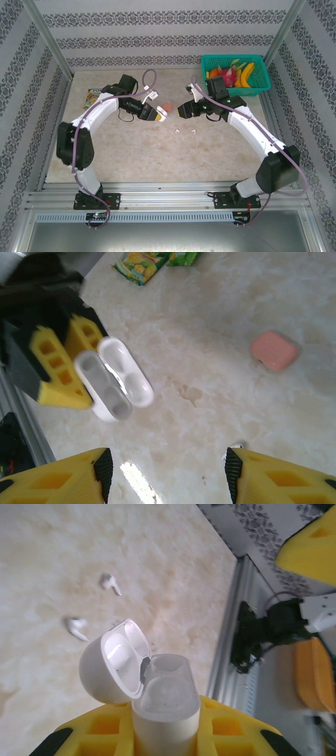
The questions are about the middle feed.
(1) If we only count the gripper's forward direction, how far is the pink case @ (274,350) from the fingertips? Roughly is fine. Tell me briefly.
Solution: The approach-axis offset between the TCP and the pink case @ (274,350) is 8 inches.
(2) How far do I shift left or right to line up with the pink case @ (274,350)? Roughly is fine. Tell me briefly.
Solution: The off-center distance of the pink case @ (274,350) from the gripper centerline is 6 inches right.
